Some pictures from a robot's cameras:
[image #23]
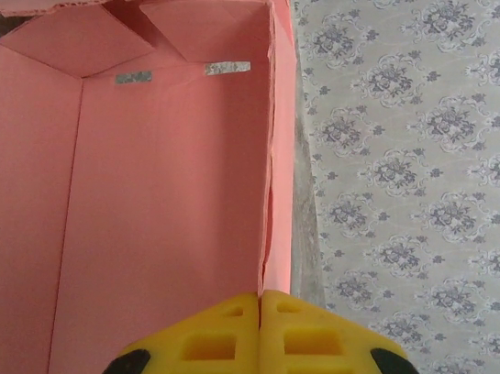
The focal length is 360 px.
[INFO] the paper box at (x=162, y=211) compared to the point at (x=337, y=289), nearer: the paper box at (x=162, y=211)
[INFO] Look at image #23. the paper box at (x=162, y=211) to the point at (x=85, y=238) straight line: 3.7 centimetres
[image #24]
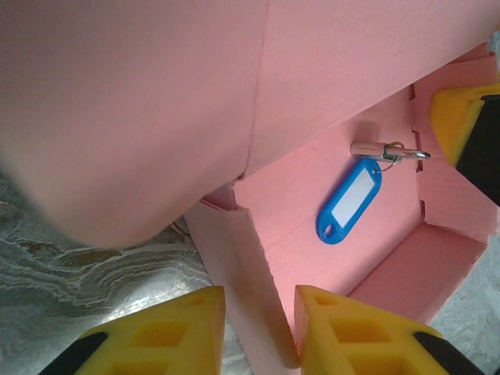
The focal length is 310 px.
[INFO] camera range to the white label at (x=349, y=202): 14.9 centimetres
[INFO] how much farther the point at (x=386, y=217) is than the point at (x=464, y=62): 3.2 centimetres
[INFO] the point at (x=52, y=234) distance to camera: 8.4 centimetres
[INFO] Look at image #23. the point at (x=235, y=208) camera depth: 13.4 centimetres
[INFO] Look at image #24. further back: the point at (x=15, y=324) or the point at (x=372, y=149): the point at (x=372, y=149)
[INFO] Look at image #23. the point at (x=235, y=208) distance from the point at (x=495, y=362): 51.6 centimetres
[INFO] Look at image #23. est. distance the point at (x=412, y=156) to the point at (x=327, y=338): 42.1 centimetres
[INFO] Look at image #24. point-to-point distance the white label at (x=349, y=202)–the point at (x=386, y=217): 4.5 centimetres
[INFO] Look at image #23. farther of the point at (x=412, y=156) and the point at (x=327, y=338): the point at (x=412, y=156)
